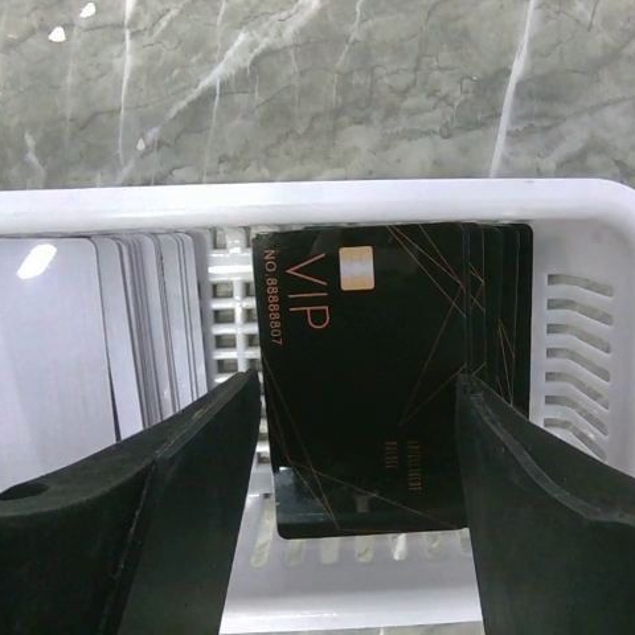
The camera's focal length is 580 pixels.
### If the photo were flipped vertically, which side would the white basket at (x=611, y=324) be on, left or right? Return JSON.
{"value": "right"}

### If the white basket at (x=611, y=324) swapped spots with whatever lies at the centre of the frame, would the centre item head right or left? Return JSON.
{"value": "right"}

